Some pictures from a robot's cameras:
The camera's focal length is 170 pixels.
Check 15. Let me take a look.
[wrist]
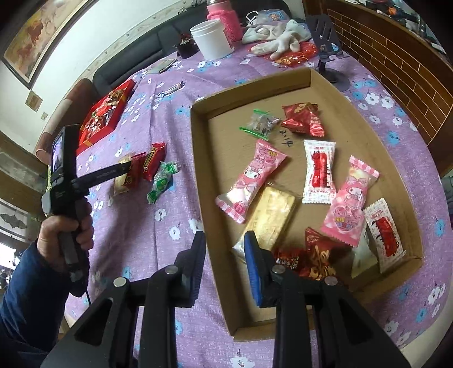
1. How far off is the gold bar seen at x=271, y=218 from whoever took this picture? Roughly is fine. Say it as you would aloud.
seventeen centimetres
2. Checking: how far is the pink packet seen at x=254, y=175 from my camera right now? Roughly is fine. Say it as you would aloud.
eighteen centimetres
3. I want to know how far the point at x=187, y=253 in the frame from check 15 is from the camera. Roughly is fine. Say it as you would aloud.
nine centimetres
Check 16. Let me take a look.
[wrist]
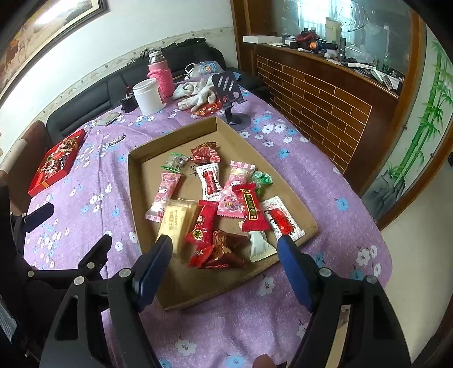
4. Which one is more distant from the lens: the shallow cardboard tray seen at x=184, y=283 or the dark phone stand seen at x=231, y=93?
the dark phone stand
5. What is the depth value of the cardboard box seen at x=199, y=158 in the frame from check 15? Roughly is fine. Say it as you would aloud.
twenty-one centimetres
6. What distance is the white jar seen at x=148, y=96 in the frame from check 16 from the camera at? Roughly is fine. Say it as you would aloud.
forty-four centimetres
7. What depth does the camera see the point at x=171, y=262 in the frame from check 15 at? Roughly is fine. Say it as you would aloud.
twenty centimetres
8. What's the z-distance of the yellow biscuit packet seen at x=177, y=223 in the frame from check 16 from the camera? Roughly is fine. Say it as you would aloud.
twenty-three centimetres
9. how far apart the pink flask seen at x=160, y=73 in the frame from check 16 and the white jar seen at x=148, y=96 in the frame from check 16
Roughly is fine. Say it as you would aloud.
twelve centimetres
